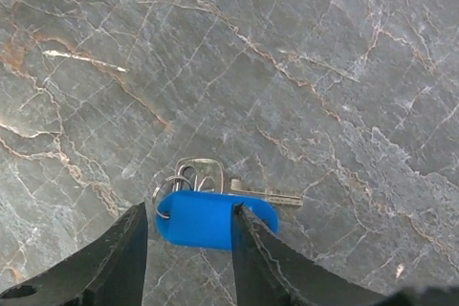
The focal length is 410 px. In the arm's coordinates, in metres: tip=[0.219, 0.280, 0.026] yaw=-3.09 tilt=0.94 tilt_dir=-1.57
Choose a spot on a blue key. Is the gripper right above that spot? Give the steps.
Blue key: at (196, 227)
Going straight down, the gripper lands at: (186, 211)
Gap right in the picture ≈ 0.004 m
Gap up in the picture ≈ -0.005 m
Picture right, in the arm's axes = (cos(yaw), sin(yaw)) = (cos(-3.09), sin(-3.09)) = (-0.999, -0.052)
Picture up, in the arm's axes = (-sin(yaw), cos(yaw)) = (0.052, -0.999)
Move = gap right · picture right + gap up · picture up = 0.004 · (-0.999, -0.052) + (-0.005) · (0.052, -0.999) = (-0.004, 0.005) m
Goal = tip + move = (0.219, 0.280) + (-0.004, 0.005) = (0.215, 0.285) m
Length of the move = √((-0.004)² + 0.005²) = 0.006 m
Lined up (within 0.02 m)? 0.006 < 0.02, so yes
